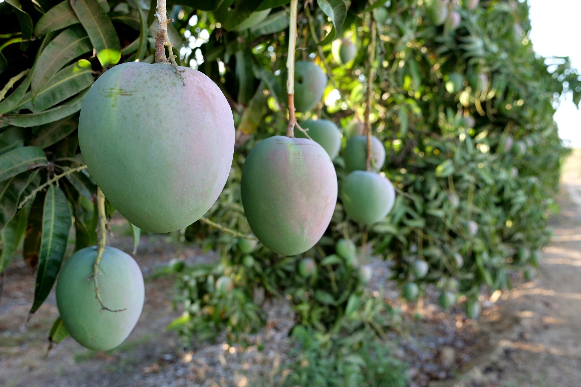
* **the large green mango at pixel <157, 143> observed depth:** 39 centimeters
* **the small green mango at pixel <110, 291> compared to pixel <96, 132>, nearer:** Pixel <96, 132>
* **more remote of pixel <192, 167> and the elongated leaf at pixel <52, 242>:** The elongated leaf at pixel <52, 242>
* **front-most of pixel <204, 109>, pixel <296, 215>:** Pixel <204, 109>
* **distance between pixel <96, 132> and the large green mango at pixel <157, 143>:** 5 centimeters
